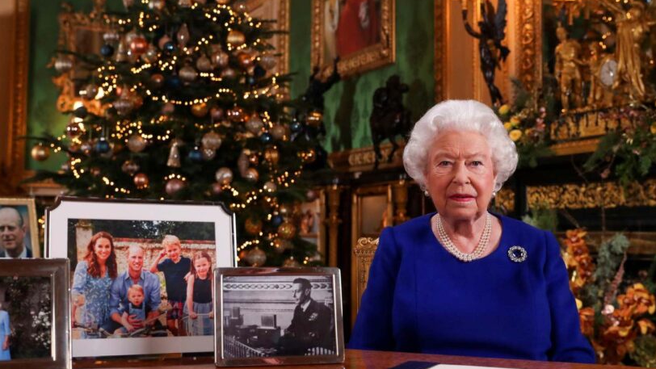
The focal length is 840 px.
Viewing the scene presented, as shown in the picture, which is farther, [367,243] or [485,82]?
[485,82]

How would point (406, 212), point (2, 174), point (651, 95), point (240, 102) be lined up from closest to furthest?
point (651, 95), point (240, 102), point (406, 212), point (2, 174)

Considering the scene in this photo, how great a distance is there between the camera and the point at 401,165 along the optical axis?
7.10 m

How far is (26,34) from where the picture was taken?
417 inches

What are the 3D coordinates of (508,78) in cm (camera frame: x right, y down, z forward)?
(134, -79, 622)

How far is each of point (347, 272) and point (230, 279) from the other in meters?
6.41

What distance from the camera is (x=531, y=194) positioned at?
5701 millimetres

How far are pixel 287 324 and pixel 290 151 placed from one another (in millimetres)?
4468

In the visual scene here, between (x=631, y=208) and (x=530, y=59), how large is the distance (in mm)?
1603

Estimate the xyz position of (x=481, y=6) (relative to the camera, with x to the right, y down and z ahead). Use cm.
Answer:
(113, -131, 617)

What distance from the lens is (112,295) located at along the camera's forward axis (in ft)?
5.05

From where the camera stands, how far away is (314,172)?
833cm

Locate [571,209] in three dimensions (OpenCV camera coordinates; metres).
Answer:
(1.56, 0.16, 5.32)

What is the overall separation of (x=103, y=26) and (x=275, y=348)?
1006 cm

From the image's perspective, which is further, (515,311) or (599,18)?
(599,18)

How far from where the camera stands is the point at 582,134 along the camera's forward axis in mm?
5210

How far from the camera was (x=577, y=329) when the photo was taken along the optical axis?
199cm

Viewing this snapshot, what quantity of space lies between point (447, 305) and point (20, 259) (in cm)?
95

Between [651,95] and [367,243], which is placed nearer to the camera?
[367,243]

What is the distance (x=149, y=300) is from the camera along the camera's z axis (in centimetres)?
156

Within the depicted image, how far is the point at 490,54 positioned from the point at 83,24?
645 cm

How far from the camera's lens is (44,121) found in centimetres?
1063

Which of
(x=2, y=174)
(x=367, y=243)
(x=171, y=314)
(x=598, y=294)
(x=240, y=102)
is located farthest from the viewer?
(x=2, y=174)
